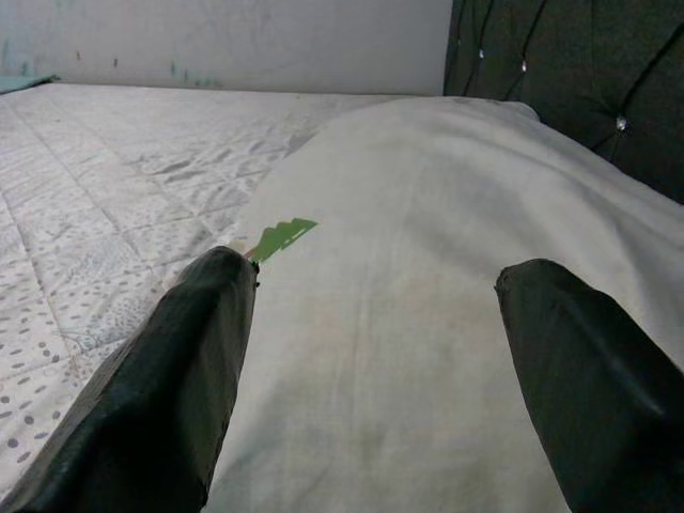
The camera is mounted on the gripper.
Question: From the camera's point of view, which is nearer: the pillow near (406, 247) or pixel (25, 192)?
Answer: The pillow near (406, 247) is closer.

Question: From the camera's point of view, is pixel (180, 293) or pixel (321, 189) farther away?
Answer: Pixel (321, 189) is further away.

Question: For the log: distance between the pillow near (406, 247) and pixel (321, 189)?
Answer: Looks like 82 mm.

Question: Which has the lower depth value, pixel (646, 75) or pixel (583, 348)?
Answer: Pixel (583, 348) is closer to the camera.

